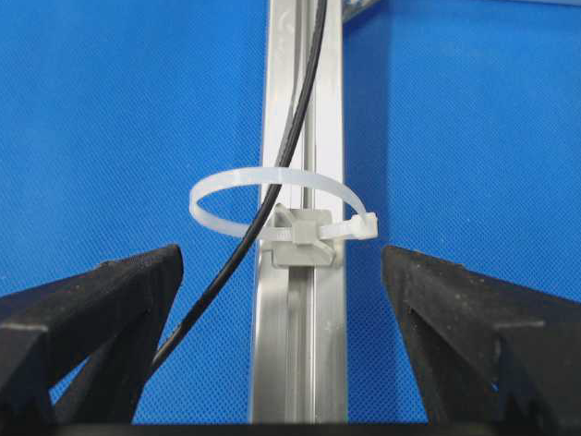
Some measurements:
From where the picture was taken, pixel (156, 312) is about 13.9 centimeters away.
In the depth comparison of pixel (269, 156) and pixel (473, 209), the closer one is pixel (269, 156).
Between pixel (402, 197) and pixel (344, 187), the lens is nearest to pixel (344, 187).
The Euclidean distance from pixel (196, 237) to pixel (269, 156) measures 4.3 centimeters.
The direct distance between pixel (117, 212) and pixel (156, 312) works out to 9.4 centimeters.
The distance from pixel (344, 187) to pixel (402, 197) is 8.5 centimeters.
